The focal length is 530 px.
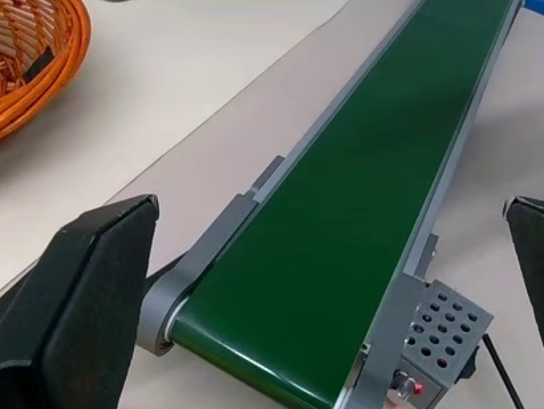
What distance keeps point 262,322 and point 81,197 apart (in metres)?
0.194

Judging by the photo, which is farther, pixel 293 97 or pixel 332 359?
pixel 293 97

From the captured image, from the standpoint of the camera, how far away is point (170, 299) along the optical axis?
0.211 meters

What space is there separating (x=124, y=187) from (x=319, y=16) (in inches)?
13.67

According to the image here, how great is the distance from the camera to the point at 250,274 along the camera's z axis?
22.9 centimetres

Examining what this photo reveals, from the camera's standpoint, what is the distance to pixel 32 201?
0.347 meters

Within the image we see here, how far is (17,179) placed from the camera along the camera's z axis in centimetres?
35.9

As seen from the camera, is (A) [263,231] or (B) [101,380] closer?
(B) [101,380]

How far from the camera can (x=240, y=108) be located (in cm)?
45.1

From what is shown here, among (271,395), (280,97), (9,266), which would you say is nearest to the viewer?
(271,395)

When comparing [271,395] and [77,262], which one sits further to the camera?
[271,395]

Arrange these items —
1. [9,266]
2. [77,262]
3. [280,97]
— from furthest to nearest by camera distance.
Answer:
[280,97]
[9,266]
[77,262]

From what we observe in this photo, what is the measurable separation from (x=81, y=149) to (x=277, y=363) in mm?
255

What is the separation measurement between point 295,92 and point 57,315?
431 mm

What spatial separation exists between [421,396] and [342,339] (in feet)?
0.243

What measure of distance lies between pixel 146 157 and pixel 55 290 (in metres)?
0.335

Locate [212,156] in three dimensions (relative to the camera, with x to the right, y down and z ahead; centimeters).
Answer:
(-4.5, -3.7, 40.1)

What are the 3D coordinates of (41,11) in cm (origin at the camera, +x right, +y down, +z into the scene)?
(-18.0, -15.1, 40.5)

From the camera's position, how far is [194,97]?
1.492 feet

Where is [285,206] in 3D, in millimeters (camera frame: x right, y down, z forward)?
(7, 1, 257)

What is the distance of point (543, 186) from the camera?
0.417 m

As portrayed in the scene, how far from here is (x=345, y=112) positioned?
0.316 m

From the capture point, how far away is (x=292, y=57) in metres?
0.522
